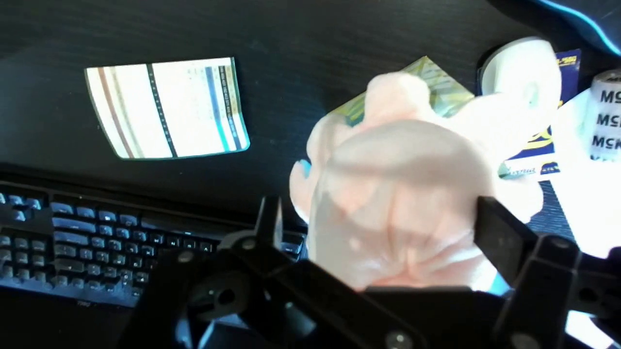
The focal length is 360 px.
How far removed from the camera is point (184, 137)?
14.77 inches

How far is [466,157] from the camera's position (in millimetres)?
166

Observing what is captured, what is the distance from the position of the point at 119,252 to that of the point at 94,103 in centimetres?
17.4

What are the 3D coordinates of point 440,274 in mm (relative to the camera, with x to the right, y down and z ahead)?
(59, 46, 165)

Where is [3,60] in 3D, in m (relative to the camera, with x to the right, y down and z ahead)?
(-0.305, -0.114, 0.352)

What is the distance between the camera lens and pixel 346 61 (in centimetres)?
34.3

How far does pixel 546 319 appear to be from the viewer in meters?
0.07

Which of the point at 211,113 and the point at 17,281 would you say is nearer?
the point at 211,113

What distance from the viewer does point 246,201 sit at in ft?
1.38

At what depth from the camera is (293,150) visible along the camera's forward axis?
1.276ft

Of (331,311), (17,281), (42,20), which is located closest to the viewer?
(331,311)

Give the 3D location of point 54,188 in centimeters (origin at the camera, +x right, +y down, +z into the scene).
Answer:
(-29.0, 1.5, 40.1)

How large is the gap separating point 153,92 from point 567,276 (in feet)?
1.19

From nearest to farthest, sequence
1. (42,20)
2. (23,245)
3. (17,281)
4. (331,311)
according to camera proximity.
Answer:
(331,311) → (42,20) → (23,245) → (17,281)

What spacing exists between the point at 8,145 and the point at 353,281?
43.0 centimetres

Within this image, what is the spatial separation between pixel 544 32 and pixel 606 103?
3.24 inches

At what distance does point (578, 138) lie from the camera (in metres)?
0.35

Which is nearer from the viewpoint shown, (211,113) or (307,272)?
(307,272)

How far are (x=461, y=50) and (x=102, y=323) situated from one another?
448 mm

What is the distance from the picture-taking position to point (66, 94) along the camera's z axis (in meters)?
0.37

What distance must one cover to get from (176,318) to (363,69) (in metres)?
0.31

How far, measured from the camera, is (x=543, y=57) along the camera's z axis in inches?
12.09
